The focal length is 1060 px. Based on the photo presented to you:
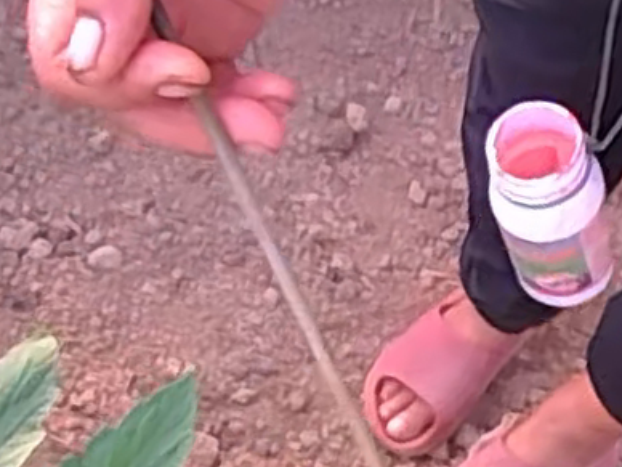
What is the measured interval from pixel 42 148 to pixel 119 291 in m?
0.196

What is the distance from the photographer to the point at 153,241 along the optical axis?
1206mm

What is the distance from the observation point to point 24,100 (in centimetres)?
124.3

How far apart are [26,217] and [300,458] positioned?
1.359 ft

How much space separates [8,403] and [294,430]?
2.147 feet

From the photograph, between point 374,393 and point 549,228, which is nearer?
point 549,228

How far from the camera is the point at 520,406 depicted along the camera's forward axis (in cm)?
115.0

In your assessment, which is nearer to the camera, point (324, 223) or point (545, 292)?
point (545, 292)

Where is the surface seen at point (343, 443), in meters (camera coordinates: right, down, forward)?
(0.035, 0.223, 1.117)

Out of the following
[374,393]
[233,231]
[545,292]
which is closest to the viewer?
[545,292]

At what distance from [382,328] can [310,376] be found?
0.098 meters

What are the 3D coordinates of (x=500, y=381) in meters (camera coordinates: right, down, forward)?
(0.207, 0.161, 1.147)

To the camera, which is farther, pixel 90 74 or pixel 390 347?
pixel 390 347

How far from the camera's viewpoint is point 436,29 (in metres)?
1.253

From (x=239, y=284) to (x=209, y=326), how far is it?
0.060 m

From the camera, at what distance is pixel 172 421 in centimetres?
50.7

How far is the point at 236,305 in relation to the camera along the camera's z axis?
118.1 centimetres

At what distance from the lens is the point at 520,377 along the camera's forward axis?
115.4 centimetres

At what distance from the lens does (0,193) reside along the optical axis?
1216 mm

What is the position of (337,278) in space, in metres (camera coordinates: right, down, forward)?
(0.030, 0.051, 1.200)

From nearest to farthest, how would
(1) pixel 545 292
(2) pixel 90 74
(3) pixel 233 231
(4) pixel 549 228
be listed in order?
(2) pixel 90 74
(4) pixel 549 228
(1) pixel 545 292
(3) pixel 233 231

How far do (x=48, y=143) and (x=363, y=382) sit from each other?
458 millimetres

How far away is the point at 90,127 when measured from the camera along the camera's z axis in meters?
1.247
